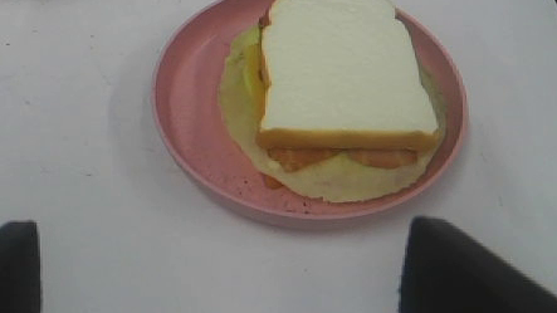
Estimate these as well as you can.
[request] For a two-finger grasp, how wide is the sandwich? A rough figure will do.
[reply] ~0.13 meters.
[request] I'd like the distance from the camera to the pink plate. A rough figure will do.
[reply] ~0.44 meters.
[request] Depth estimate for the sandwich, please. A rough figure will do.
[reply] ~0.38 meters.
